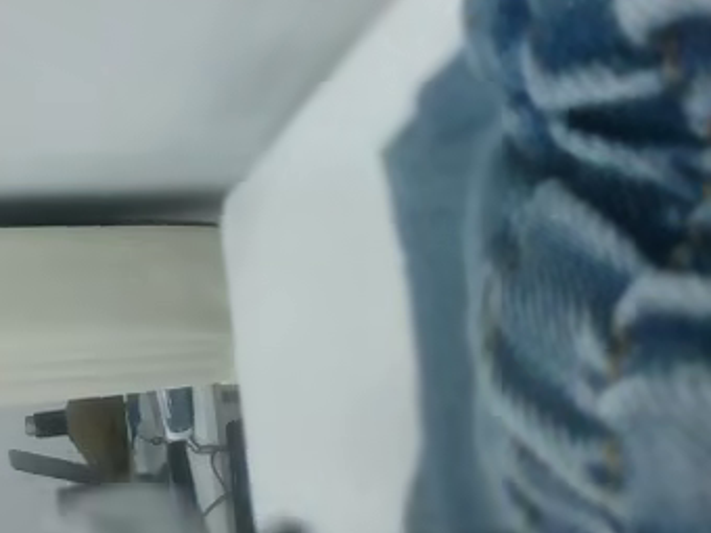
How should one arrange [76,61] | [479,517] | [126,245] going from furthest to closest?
[126,245], [76,61], [479,517]

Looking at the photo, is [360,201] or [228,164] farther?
[228,164]

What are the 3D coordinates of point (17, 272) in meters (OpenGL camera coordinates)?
(-0.274, -0.004, -1.014)

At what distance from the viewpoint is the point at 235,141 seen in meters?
0.917

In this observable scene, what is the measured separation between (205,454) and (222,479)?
5.0cm

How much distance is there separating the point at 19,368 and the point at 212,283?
0.175 m

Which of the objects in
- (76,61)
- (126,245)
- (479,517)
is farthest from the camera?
(126,245)

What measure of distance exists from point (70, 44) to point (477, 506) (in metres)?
0.360

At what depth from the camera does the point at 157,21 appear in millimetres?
694

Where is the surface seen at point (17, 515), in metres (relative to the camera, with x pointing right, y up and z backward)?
(-0.811, -0.601, -2.987)

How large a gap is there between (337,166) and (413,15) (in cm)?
13.5

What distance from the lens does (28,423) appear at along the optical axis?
300.6 centimetres

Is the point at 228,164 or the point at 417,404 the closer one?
the point at 417,404

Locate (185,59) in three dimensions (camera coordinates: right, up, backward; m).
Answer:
(-0.100, 0.122, -0.751)

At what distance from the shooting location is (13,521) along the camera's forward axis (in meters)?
2.983

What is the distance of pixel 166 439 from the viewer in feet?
6.428

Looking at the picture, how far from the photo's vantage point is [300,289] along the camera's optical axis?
763mm

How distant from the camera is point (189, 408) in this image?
6.095ft

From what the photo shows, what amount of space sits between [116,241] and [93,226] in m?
0.023

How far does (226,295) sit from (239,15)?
0.405 m

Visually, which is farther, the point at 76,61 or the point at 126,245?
the point at 126,245

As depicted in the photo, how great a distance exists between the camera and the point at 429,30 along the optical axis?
0.525m

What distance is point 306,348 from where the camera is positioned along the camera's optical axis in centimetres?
75.8
